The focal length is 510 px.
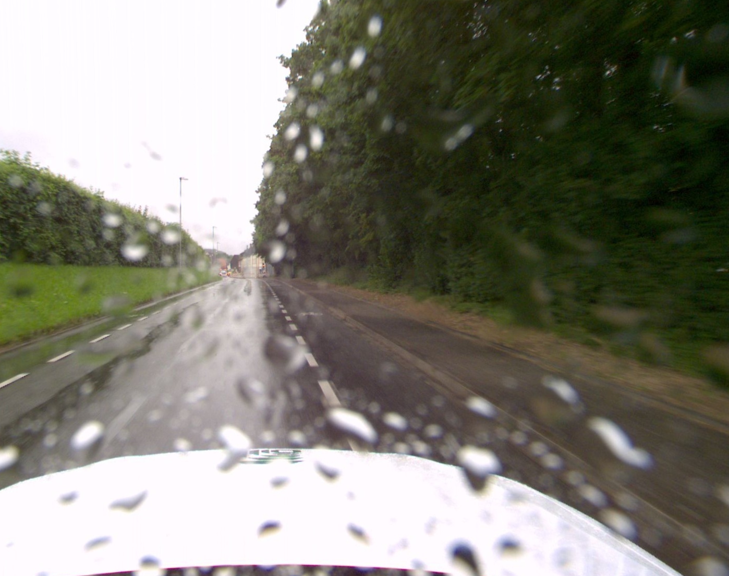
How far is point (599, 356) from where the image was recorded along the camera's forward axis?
7652 mm

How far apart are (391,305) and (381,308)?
63 cm

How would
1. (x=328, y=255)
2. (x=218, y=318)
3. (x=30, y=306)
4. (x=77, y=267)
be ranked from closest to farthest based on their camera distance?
1. (x=30, y=306)
2. (x=218, y=318)
3. (x=77, y=267)
4. (x=328, y=255)

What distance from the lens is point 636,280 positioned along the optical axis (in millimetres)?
7391

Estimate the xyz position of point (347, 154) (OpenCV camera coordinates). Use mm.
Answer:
(-580, -3641, 13974)

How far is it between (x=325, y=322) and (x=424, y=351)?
4.71m

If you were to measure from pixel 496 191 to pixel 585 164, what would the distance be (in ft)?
8.42

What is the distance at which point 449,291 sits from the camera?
48.6ft

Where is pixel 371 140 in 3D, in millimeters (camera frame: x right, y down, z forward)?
(66, -3609, 12656)

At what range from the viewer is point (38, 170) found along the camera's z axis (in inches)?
602

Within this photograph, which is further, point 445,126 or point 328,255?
point 328,255

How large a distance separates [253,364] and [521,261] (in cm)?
538

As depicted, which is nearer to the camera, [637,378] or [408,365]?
[637,378]

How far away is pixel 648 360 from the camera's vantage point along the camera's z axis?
710 centimetres

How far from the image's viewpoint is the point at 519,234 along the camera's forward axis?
901 centimetres

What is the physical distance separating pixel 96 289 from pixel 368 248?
11585 millimetres

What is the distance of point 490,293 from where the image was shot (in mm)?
11450

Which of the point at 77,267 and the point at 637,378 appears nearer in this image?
the point at 637,378

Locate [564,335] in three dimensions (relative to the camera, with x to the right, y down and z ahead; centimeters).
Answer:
(294, 70, 882)

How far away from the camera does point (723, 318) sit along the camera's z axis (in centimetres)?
631

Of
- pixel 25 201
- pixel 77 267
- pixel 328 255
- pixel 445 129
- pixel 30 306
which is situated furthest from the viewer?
pixel 328 255

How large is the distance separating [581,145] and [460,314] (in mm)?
5889

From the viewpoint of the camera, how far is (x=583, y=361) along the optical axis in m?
7.43
